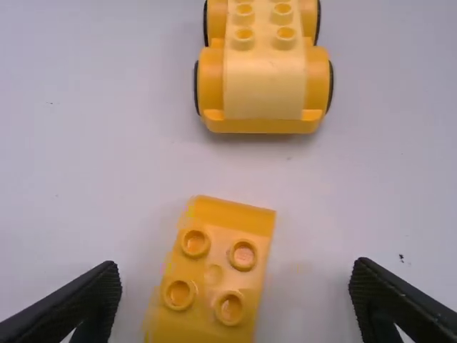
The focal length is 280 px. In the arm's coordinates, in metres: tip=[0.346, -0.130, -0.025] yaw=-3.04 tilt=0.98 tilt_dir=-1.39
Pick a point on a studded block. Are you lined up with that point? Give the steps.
Studded block: pixel (214, 279)
Where the gripper would land if lowered straight down: (236, 275)
Error right in the picture ≈ -0.006 m
Error up in the picture ≈ -0.002 m
Picture right, in the arm's axes = (cos(yaw), sin(yaw)) = (cos(-3.04), sin(-3.04)) = (-0.995, -0.101)
Picture up, in the arm's axes = (-sin(yaw), cos(yaw)) = (0.101, -0.995)
Move = error right · picture right + error up · picture up = -0.006 · (-0.995, -0.101) + (-0.002) · (0.101, -0.995) = (0.006, 0.003) m
Goal = tip + move = (0.346, -0.130) + (0.006, 0.003) = (0.352, -0.127) m
Distance to move = √(0.006² + 0.003²) = 0.007 m
Lined up (within 0.02 m)? 0.007 < 0.02, so yes
